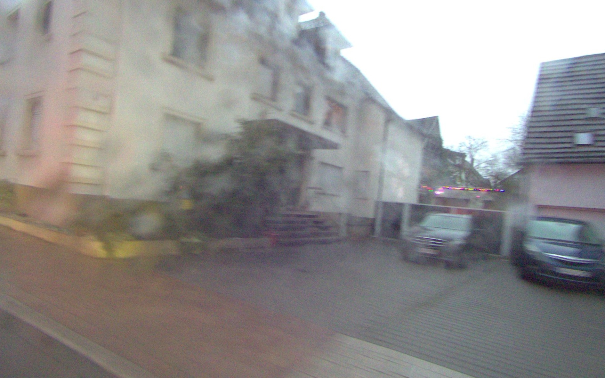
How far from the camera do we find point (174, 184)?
7.91 meters

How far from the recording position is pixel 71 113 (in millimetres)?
7271

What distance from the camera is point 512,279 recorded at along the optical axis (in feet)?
27.7

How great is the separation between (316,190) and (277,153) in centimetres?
584

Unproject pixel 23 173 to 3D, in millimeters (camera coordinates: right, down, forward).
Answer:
(-7003, -373, 8685)

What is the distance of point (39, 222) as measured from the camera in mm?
7223

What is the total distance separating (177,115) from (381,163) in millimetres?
9936

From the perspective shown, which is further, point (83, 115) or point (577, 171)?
point (577, 171)

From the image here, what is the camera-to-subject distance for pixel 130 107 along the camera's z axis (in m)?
7.99

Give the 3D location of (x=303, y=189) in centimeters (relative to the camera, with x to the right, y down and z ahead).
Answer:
(6, 2, 1357)

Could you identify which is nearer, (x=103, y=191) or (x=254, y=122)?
(x=103, y=191)

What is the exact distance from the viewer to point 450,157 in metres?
38.3

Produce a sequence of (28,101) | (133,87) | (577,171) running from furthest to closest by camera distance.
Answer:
(577,171) → (28,101) → (133,87)

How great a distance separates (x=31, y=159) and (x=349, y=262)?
8.13m

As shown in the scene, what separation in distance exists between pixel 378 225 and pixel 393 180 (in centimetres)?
274

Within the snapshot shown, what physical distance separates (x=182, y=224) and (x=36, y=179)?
420 centimetres

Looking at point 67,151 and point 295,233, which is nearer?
point 67,151

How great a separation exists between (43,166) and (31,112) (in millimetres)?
2019

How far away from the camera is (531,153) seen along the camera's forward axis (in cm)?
1400

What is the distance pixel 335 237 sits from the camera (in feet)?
40.3

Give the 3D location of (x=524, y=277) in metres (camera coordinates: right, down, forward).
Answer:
(5.41, 2.08, 8.25)

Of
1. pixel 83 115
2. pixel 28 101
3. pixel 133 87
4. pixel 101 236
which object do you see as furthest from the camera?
pixel 28 101

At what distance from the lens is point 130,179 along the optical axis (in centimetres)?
806
